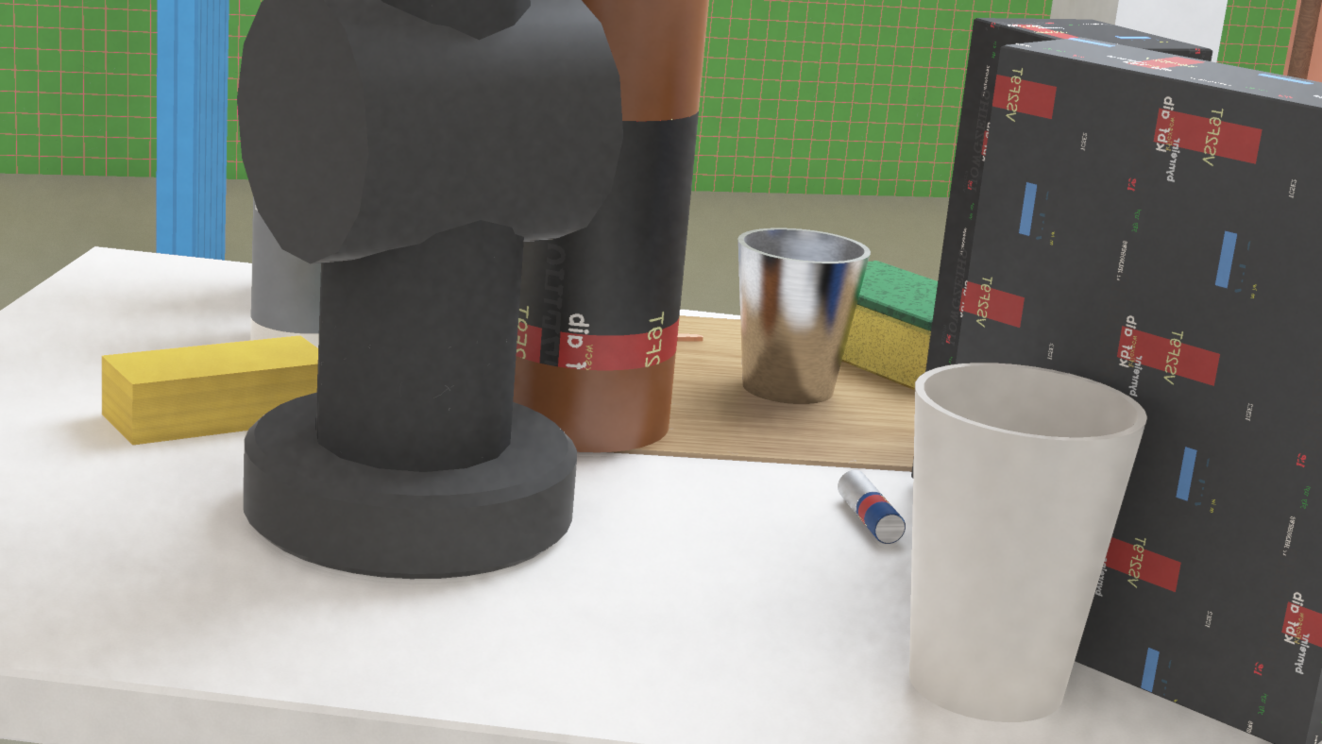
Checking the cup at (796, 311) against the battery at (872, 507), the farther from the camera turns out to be the cup.
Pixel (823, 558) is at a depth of 79.9 cm.
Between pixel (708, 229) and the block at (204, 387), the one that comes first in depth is the block at (204, 387).
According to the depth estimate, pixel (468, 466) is 76.7 cm from the camera.
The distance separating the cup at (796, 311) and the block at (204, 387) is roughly 28.9 cm.
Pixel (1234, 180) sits 64.9 cm from the camera.
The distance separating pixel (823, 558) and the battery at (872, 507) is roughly 3.9 cm.
